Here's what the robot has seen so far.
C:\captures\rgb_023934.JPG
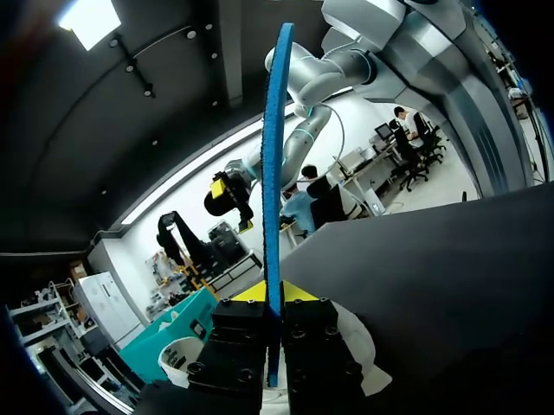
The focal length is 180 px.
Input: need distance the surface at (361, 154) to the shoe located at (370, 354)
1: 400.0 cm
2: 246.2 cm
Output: 1
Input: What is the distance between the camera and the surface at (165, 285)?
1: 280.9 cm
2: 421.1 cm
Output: 1
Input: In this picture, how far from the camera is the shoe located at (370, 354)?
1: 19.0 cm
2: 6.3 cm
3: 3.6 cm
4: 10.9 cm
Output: 4
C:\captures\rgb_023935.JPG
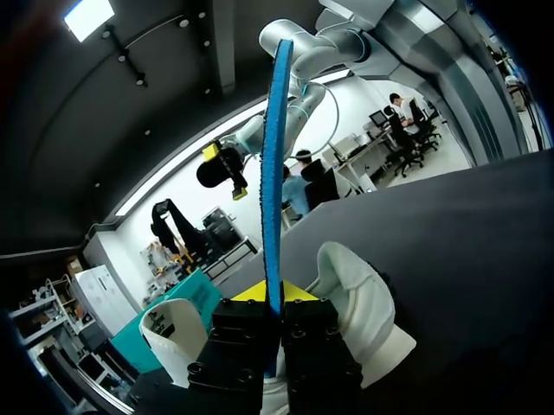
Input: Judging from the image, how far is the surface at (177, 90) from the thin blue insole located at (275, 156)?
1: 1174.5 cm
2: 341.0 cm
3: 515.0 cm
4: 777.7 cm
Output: 2
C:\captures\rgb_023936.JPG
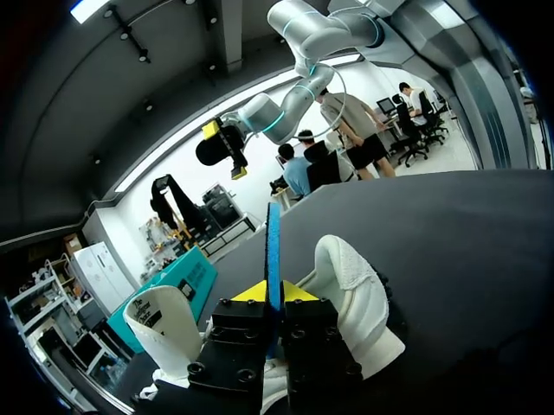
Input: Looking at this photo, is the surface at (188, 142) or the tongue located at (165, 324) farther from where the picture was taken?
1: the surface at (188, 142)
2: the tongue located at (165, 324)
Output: 1
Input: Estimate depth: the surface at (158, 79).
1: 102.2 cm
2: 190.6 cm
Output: 2
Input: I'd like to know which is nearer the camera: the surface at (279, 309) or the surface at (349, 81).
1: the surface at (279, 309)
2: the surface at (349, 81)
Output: 1
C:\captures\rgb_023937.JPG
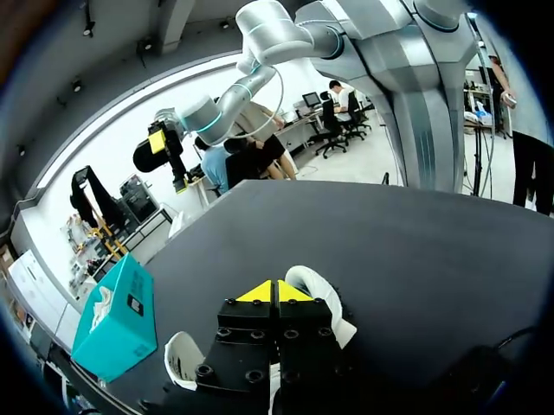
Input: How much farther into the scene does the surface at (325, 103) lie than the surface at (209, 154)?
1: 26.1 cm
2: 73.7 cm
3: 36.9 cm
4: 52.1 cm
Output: 2
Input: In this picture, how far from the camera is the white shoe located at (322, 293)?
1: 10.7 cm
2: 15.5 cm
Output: 2
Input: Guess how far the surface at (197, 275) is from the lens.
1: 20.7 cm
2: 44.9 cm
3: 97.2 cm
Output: 2
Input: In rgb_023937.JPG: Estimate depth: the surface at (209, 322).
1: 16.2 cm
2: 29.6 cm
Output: 2
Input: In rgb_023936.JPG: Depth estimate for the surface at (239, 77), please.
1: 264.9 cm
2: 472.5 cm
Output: 1
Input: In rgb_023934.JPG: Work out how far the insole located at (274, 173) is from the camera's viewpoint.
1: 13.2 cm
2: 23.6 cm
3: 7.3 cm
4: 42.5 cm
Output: 3
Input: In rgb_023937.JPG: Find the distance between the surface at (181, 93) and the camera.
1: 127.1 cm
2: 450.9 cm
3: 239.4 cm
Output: 3
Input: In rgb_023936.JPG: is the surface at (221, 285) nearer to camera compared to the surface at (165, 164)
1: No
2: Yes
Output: 2
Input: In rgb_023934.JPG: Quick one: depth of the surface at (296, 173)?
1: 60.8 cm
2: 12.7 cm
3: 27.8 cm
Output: 1
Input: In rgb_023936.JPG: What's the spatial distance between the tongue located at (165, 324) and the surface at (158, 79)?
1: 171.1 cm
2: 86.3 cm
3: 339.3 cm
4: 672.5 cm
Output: 3
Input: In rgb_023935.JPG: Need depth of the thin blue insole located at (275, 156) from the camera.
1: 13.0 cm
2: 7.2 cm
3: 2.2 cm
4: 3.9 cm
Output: 2
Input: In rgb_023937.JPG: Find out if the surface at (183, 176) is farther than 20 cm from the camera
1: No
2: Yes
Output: 2
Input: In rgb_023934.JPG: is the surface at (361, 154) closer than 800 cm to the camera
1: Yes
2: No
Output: 1
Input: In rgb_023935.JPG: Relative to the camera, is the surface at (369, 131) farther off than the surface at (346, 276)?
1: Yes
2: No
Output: 1
